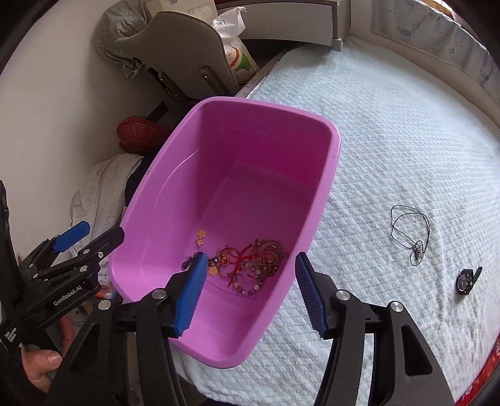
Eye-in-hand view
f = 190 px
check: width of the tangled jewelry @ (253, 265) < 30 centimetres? Yes.
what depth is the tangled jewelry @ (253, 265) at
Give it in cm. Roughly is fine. 37 centimetres.
